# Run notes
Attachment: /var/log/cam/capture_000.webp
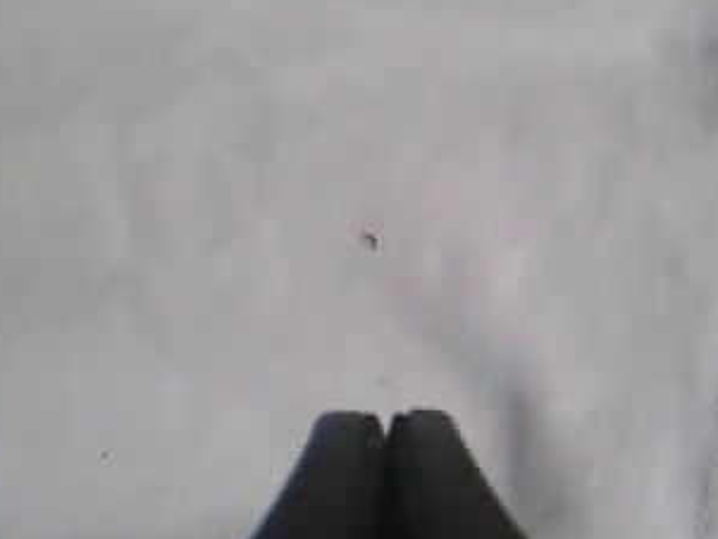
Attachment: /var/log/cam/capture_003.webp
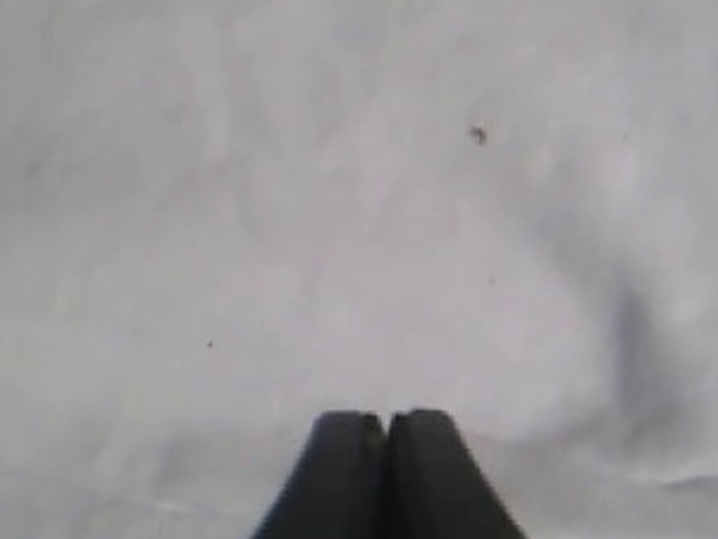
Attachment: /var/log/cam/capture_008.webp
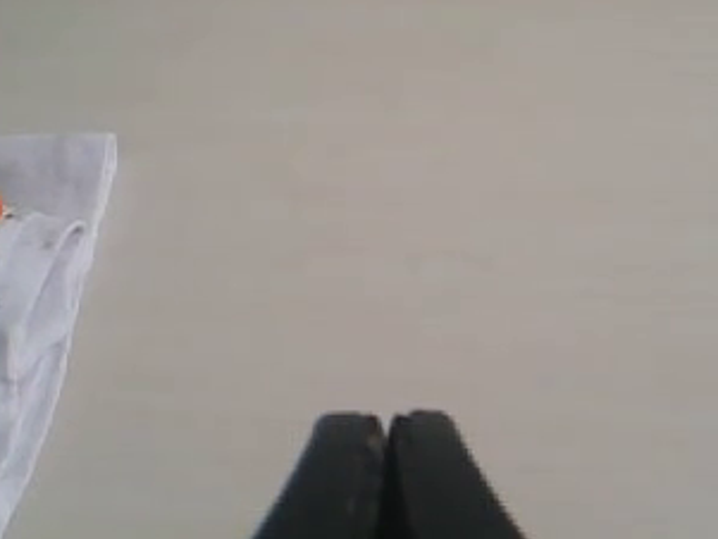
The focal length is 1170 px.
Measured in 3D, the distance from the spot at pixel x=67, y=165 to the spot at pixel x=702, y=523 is 0.278 m.
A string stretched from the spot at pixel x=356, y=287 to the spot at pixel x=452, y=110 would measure 0.134 m.
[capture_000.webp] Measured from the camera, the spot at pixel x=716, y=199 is 0.215 m away.
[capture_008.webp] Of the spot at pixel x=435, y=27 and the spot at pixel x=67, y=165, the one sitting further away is the spot at pixel x=435, y=27.
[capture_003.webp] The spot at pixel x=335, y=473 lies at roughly 0.103 m from the camera.
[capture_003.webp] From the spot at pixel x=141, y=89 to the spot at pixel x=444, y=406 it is 0.080 m.
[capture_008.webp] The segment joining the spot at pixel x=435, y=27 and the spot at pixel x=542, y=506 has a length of 0.313 m.
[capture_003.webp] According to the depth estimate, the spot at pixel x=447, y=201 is 0.213 m from the camera.
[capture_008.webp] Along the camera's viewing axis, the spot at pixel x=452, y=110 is 0.534 m out.
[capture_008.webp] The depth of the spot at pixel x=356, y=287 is 0.436 m.
